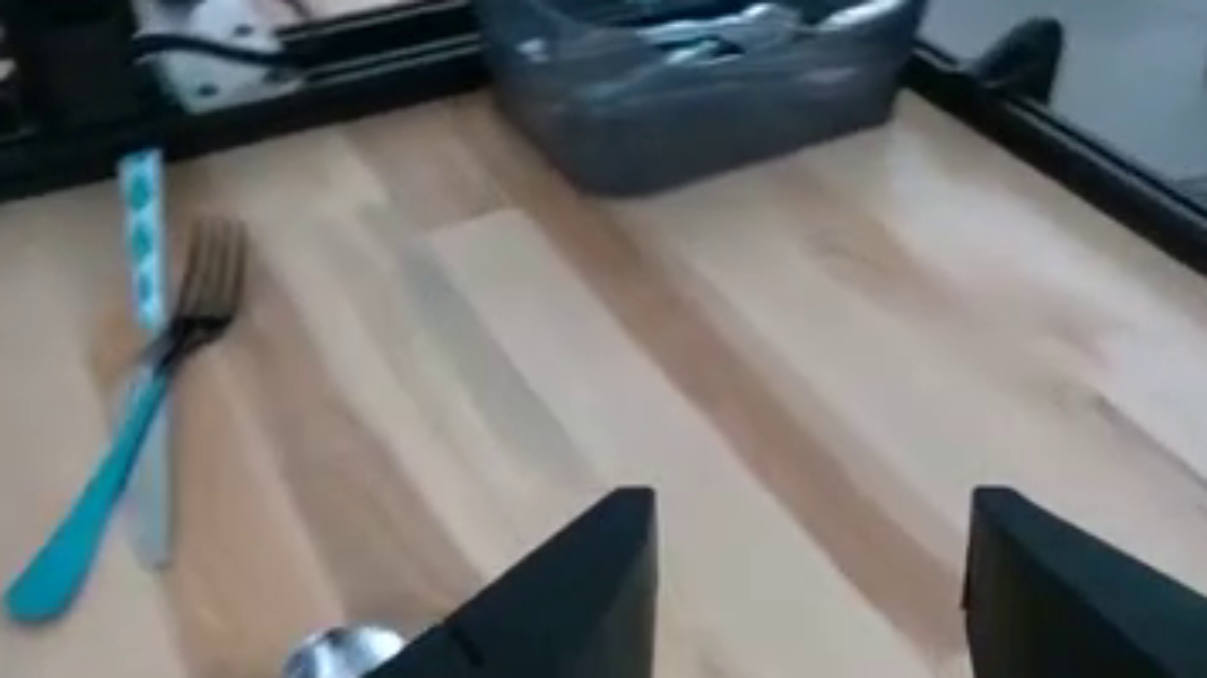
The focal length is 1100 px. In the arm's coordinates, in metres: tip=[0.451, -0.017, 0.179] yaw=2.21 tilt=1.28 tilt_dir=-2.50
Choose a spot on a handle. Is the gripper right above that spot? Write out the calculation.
Handle: pixel (42, 591)
Where the gripper would land: below the image
Offset right in the image ≈ -0.201 m
Offset up in the image ≈ 0.127 m
Image right, in the arm's axes = (cos(yaw), sin(yaw)) = (cos(2.21), sin(2.21)) = (-0.597, 0.803)
Image up, in the arm's axes = (-sin(yaw), cos(yaw)) = (-0.803, -0.597)
Move = offset right × image right + offset up × image up = -0.201 × (-0.597, 0.803) + 0.127 × (-0.803, -0.597) = (0.018, -0.237) m
New position = tip + move = (0.451, -0.017) + (0.018, -0.237) = (0.469, -0.254) m
Distance to move = √(0.018² + (-0.237)²) = 0.238 m
Lined up (within 0.02 m)? 0.238 ≥ 0.02, so no
